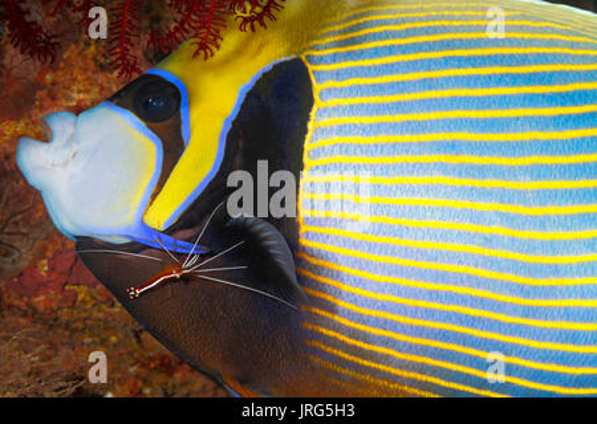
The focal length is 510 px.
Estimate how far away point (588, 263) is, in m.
0.170
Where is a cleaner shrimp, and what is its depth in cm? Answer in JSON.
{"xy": [187, 266], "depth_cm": 19.6}
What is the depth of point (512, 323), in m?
0.178
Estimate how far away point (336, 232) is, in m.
0.182
